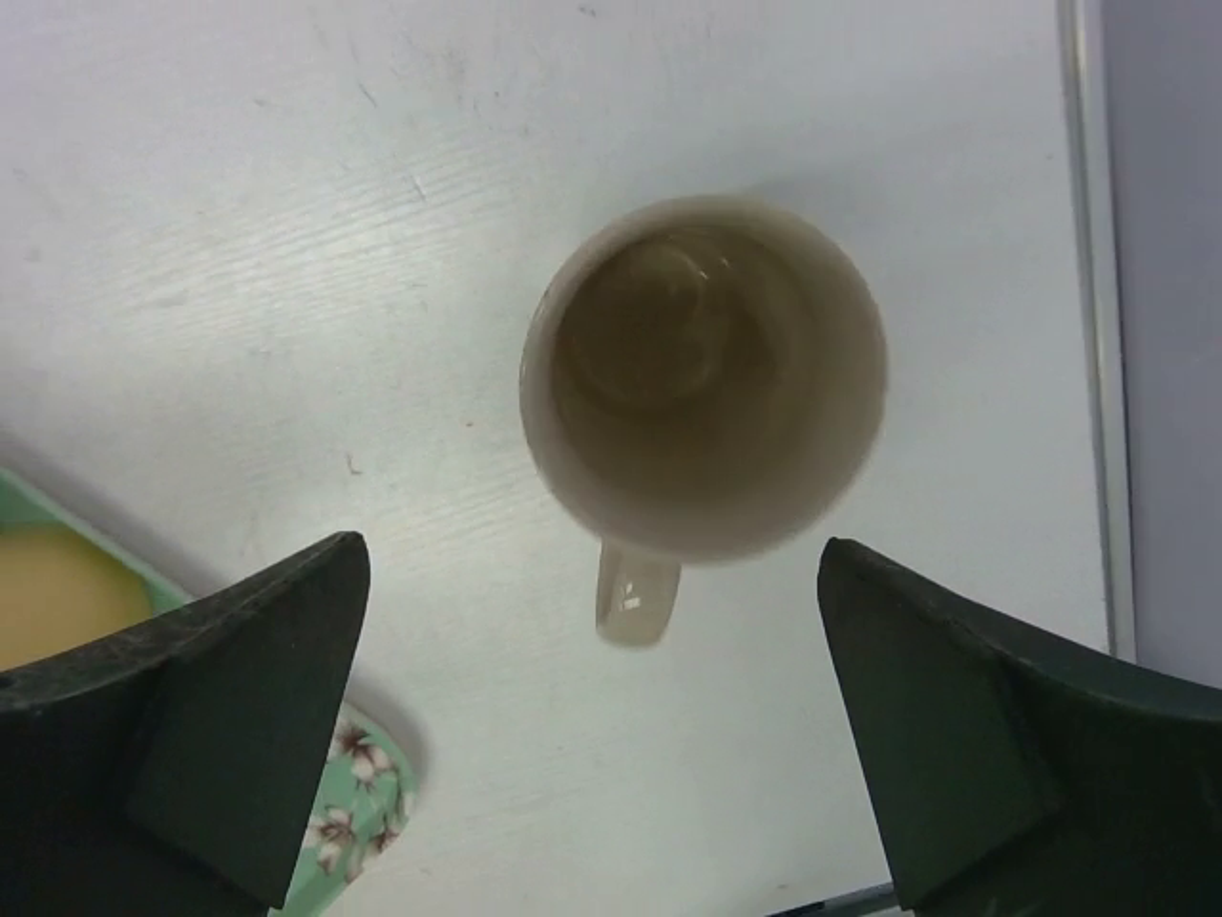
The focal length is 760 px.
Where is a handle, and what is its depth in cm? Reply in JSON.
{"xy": [638, 583], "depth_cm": 21.4}
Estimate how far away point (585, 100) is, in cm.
28.4
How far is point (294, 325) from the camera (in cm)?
30.1
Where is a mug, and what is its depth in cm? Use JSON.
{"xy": [701, 386], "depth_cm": 31.3}
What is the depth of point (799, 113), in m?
0.292
